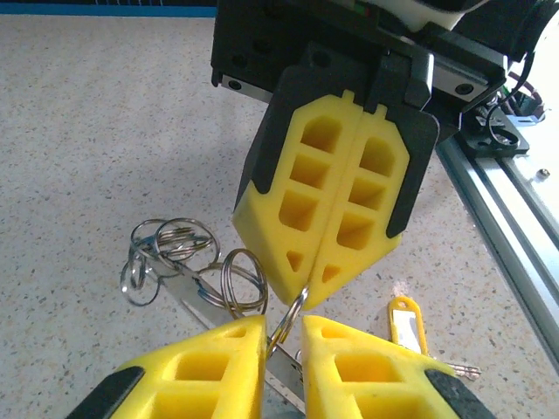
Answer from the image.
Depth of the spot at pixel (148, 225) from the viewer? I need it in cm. Around 28.2 centimeters.
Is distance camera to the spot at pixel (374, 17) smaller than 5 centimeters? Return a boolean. False
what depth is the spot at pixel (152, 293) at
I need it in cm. The depth is 24.4 centimeters.
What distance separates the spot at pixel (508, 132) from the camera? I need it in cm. It's roughly 36.1 centimeters from the lens.
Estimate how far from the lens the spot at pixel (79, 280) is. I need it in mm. 248 millimeters.
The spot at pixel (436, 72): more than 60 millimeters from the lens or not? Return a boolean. True
